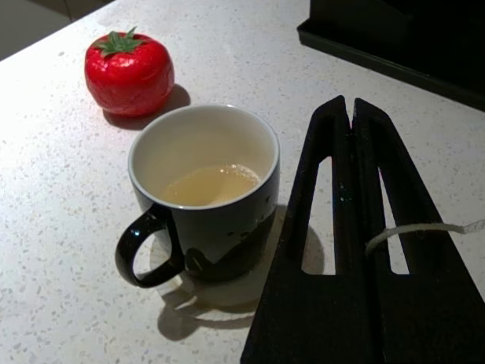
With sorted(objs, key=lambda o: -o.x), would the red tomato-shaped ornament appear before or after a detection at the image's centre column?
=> after
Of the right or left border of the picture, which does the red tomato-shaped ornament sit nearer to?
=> left
